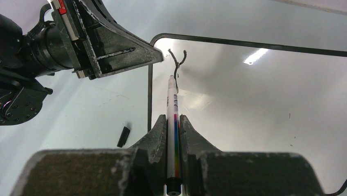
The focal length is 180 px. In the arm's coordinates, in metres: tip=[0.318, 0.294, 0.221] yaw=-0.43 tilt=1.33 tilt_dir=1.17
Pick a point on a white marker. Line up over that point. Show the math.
White marker: at (172, 94)
Where the gripper would land: (174, 119)
Offset right in the picture ≈ -0.003 m
Offset up in the picture ≈ 0.027 m
Picture right, in the arm's axes = (cos(yaw), sin(yaw)) = (cos(-0.43), sin(-0.43)) = (0.909, -0.417)
Picture up, in the arm's axes = (-sin(yaw), cos(yaw)) = (0.417, 0.909)
Move = offset right · picture right + offset up · picture up = -0.003 · (0.909, -0.417) + 0.027 · (0.417, 0.909) = (0.009, 0.026) m
Target = tip + move = (0.318, 0.294) + (0.009, 0.026) = (0.327, 0.320) m
Length of the move = √(0.009² + 0.026²) = 0.028 m
Already lined up (within 0.02 m)? 0.028 ≥ 0.02, so no
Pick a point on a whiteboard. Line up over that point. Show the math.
Whiteboard: at (262, 106)
Where the gripper would land: (174, 119)
Offset right in the picture ≈ 0.104 m
Offset up in the picture ≈ 0.040 m
Picture right, in the arm's axes = (cos(yaw), sin(yaw)) = (cos(-0.43), sin(-0.43)) = (0.909, -0.417)
Picture up, in the arm's axes = (-sin(yaw), cos(yaw)) = (0.417, 0.909)
Move = offset right · picture right + offset up · picture up = 0.104 · (0.909, -0.417) + 0.040 · (0.417, 0.909) = (0.111, -0.007) m
Target = tip + move = (0.318, 0.294) + (0.111, -0.007) = (0.429, 0.287) m
Length of the move = √(0.111² + (-0.007)²) = 0.111 m
Already lined up (within 0.02 m)? 0.111 ≥ 0.02, so no
